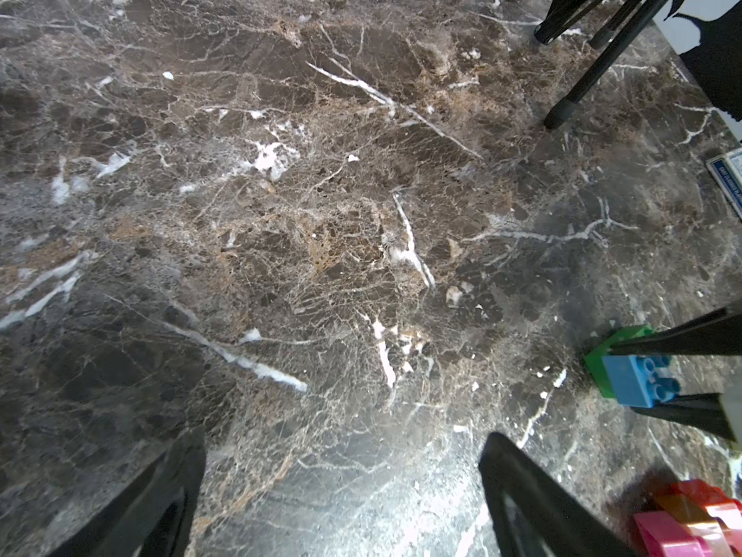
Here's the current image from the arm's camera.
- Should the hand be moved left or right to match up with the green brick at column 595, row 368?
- right
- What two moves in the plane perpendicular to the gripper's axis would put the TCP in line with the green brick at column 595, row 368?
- 20.2 cm to the right, 8.6 cm down
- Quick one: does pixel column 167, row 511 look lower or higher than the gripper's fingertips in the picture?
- lower
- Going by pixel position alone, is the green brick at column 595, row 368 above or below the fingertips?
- above
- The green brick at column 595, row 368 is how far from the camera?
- 24.3 cm
